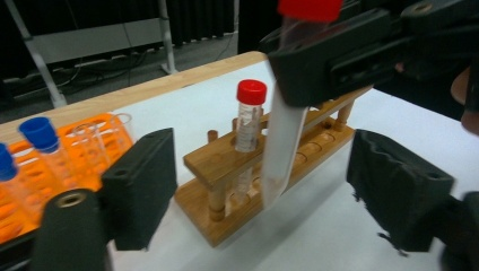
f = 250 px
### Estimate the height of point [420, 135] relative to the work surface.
Roughly 0.0 cm

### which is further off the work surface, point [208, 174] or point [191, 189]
Point [208, 174]

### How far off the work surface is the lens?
Roughly 21.2 cm

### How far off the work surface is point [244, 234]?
Roughly 0.0 cm

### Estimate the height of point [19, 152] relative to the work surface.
Roughly 4.7 cm

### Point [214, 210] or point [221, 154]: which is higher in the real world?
Point [221, 154]

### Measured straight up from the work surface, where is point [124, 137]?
Roughly 8.7 cm

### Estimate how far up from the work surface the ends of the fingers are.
Roughly 13.5 cm

